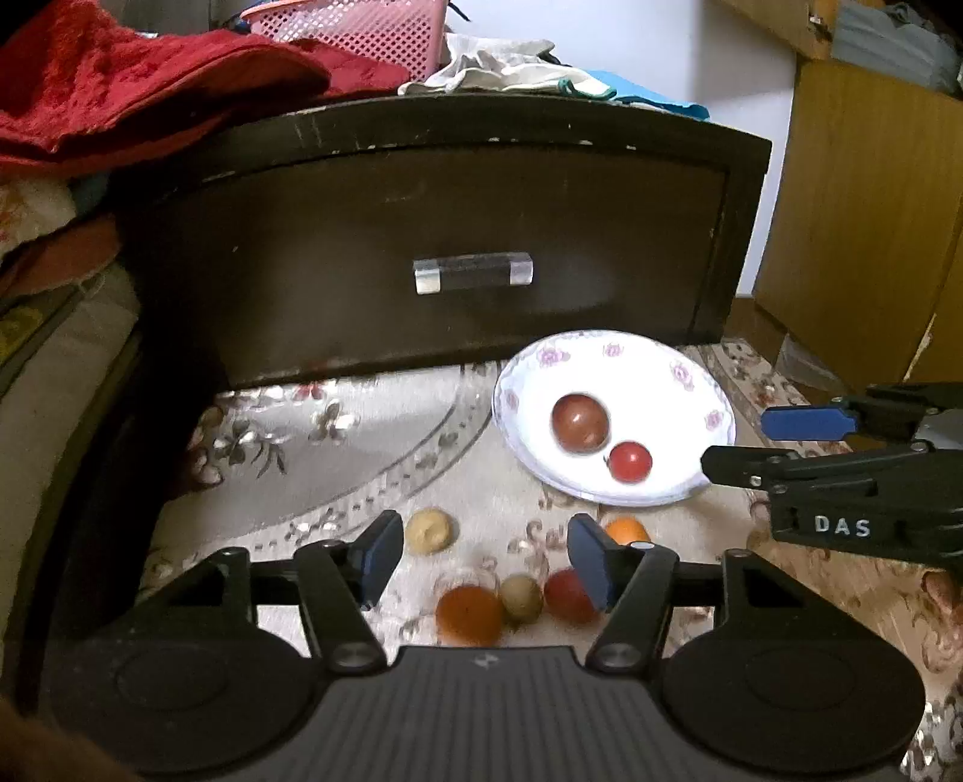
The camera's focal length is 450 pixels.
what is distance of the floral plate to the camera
Roughly 0.340 metres
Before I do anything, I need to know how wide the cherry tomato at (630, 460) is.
Roughly 0.028 metres
